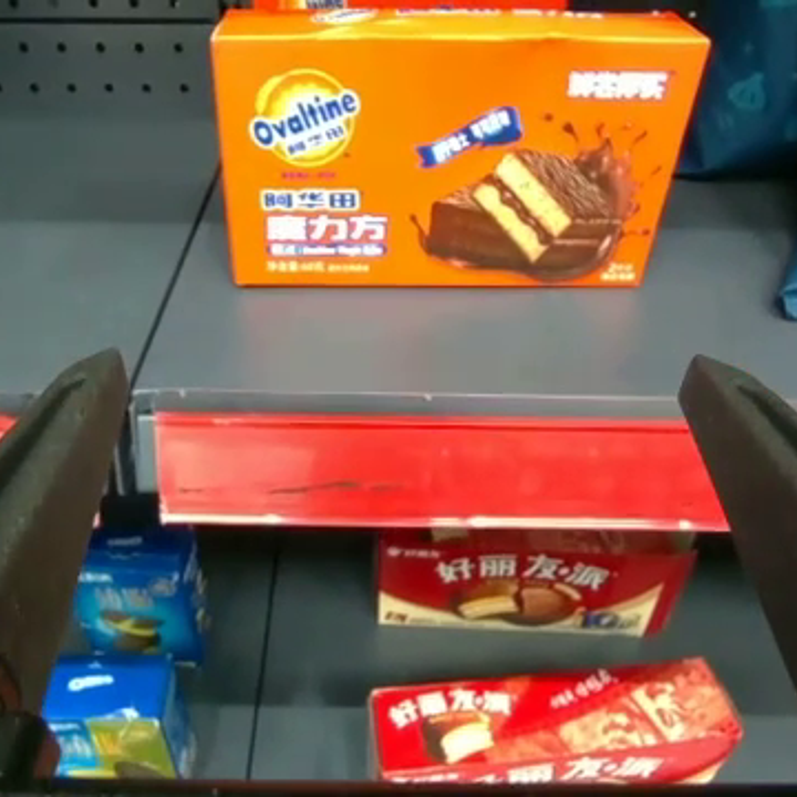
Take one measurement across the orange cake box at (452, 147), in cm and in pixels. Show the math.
Physical size ≈ 17.8 cm
Opposite edges: (222, 147), (678, 147)
Apparent size = 678 − 222 = 456 px
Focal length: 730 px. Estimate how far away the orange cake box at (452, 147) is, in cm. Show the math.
Depth = focal length × physical size / apparent size = 730 × 17.8 / 456 = 28.5 cm
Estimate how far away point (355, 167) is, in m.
0.279
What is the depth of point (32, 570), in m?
0.086
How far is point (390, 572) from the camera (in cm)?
60.9
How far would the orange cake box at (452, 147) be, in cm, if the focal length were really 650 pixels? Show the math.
Depth = focal length × physical size / apparent size = 650 × 17.8 / 456 = 25.4 cm
